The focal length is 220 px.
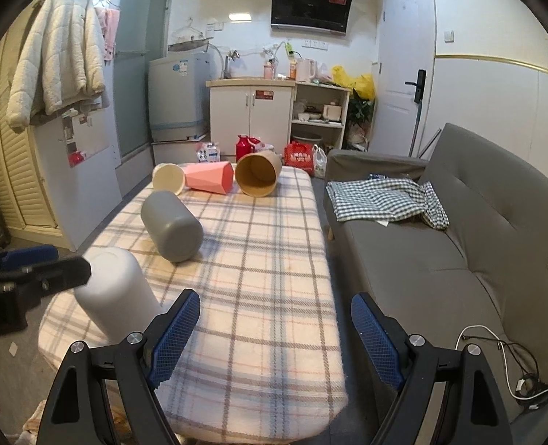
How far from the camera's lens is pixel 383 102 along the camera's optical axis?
1.627m

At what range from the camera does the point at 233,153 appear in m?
1.944

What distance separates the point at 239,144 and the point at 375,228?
121.8 centimetres

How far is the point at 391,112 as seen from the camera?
1510 mm

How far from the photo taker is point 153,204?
291 mm

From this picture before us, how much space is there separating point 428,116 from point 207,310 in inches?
59.38

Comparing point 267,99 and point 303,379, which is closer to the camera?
point 303,379

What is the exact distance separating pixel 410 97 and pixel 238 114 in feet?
4.524

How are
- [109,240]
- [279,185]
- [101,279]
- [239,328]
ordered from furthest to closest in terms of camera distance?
[279,185] → [109,240] → [239,328] → [101,279]

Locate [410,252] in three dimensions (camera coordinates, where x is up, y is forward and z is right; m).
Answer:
(-0.095, 0.639, 0.447)

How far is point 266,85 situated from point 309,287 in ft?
5.960

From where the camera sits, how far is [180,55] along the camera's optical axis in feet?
4.403

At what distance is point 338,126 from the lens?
6.069 ft

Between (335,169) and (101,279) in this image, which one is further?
(335,169)

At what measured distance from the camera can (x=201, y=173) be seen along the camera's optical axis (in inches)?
17.09

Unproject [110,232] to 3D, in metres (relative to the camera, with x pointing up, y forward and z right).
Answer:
(-0.014, 0.331, -0.297)

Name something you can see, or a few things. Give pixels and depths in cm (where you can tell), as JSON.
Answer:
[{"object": "checked cloth", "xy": [386, 203], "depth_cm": 82.4}, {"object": "washing machine", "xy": [176, 97], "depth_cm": 156.0}, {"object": "grey sofa", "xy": [459, 250], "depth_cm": 65.6}, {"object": "white cable", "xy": [505, 359]}]

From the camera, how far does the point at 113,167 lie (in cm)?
127.8
